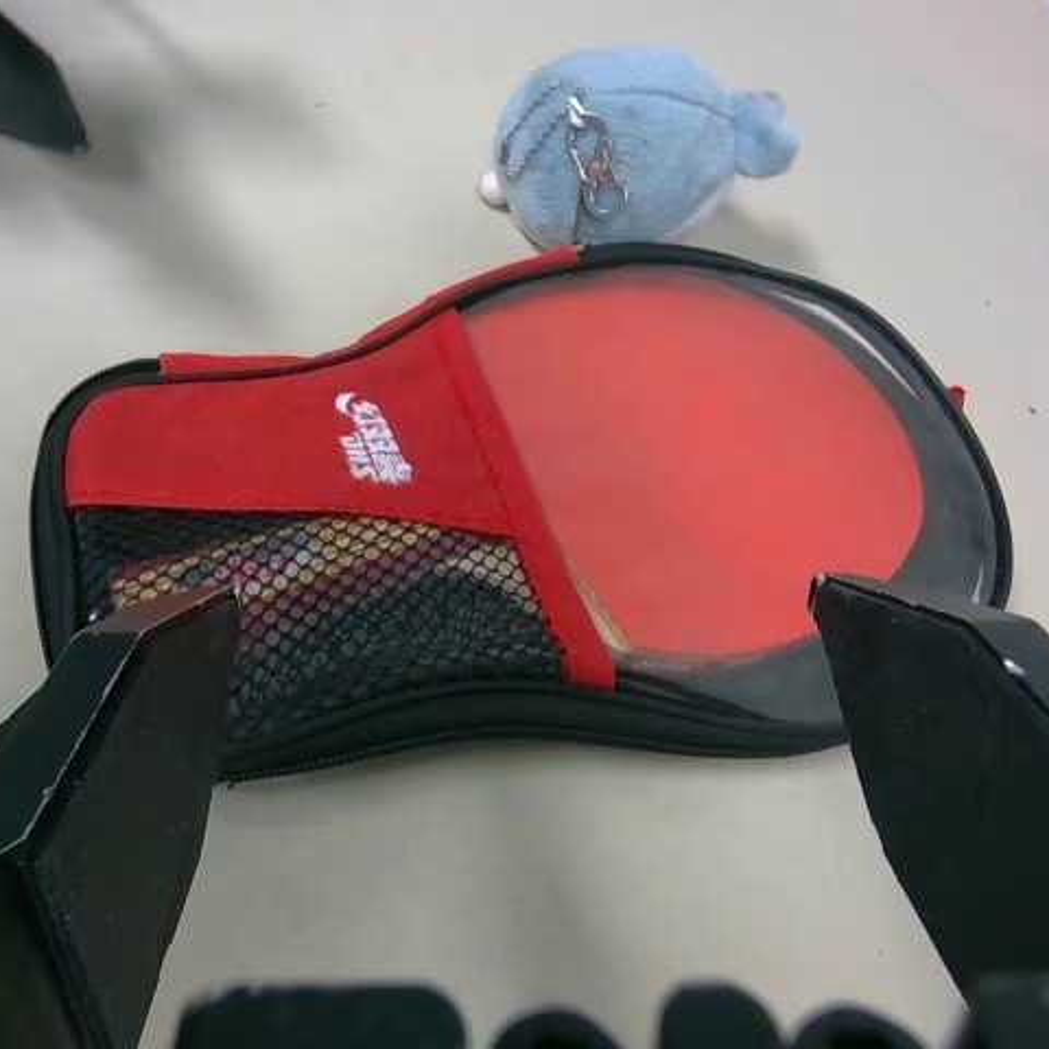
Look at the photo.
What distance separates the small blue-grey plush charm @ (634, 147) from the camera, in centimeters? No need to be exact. Approximately 25 centimeters.
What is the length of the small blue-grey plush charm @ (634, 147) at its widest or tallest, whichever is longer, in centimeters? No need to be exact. Approximately 9 centimeters.
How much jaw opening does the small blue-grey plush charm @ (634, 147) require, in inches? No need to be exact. Approximately 2 inches.
